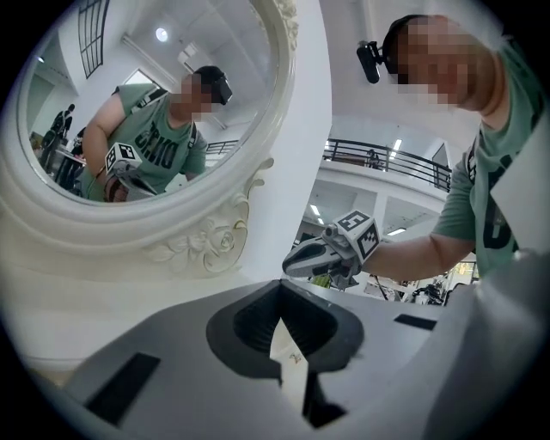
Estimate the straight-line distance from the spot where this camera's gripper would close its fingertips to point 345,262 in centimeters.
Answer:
15.7

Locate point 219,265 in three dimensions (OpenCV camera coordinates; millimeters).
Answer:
(-129, 108, 272)

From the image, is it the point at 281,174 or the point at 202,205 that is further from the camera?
the point at 281,174

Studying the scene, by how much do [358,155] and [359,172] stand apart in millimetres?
760

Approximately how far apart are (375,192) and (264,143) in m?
2.817

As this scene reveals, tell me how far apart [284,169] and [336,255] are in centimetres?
32.0

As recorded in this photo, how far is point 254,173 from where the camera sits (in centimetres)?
28.5

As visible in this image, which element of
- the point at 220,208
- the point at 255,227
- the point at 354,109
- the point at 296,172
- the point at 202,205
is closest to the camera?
the point at 202,205

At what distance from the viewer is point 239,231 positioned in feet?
1.001

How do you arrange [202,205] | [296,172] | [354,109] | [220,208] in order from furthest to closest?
[354,109], [296,172], [220,208], [202,205]

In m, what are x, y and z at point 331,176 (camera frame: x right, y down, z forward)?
(1.205, -0.927, 2.655)

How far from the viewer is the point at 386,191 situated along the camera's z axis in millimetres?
2066

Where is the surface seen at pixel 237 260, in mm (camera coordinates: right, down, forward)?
(-103, 113, 330)

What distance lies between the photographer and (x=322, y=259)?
22.0 cm

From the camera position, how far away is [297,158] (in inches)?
19.68

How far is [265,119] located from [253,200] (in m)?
0.204

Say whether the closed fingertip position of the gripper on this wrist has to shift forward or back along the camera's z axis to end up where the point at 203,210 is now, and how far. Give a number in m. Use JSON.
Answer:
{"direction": "forward", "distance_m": 0.089}

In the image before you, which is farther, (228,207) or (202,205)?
(228,207)

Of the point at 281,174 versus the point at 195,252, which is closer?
the point at 195,252

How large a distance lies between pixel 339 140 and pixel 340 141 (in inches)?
2.02

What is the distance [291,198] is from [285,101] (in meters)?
0.380

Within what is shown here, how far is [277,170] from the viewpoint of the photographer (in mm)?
379

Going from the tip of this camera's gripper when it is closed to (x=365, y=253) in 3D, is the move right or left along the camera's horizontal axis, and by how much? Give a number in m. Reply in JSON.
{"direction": "right", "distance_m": 0.154}

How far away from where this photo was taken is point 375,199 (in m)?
2.138

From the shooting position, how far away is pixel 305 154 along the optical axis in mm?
567

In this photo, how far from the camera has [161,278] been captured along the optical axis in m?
0.163

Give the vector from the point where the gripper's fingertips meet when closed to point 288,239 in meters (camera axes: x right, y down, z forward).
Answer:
(0.060, 0.065, 0.625)
